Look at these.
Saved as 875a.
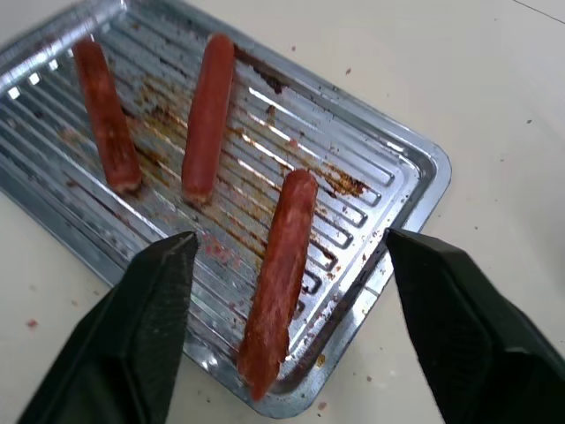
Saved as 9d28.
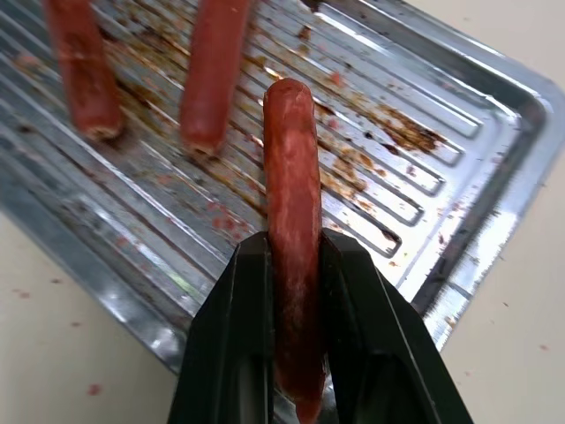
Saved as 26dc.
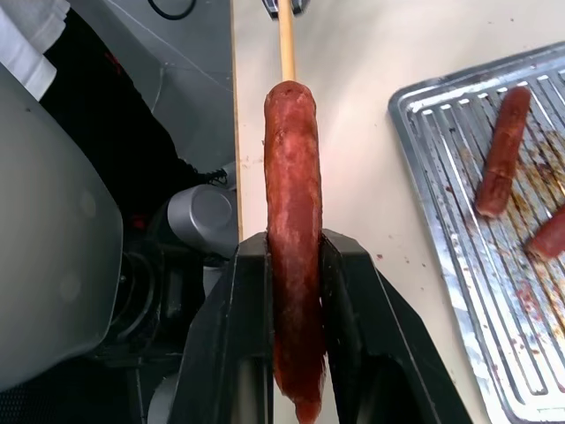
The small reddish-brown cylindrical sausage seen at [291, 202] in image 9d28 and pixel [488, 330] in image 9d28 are 8.3 cm apart.
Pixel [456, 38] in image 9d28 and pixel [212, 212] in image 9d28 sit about 11.4 cm from each other.
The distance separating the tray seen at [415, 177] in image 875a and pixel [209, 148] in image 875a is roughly 10.8 cm.
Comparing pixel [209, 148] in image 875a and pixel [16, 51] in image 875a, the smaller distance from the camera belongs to pixel [209, 148] in image 875a.
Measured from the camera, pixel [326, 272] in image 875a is 16.7 cm away.
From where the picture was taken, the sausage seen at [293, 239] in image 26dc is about 8.4 cm away.
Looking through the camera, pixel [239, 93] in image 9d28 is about 13.5 cm away.
